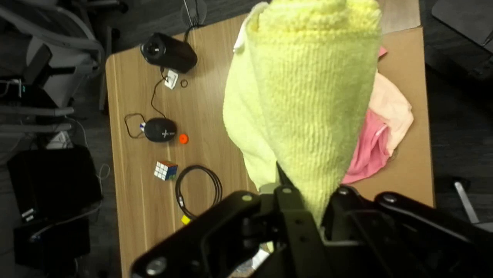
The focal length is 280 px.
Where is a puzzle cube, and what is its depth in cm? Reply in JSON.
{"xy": [165, 170], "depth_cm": 108.3}
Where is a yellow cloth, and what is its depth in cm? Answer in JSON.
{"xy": [312, 97], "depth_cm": 11.9}
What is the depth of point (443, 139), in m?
1.341
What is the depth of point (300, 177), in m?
0.134
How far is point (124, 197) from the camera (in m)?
1.274
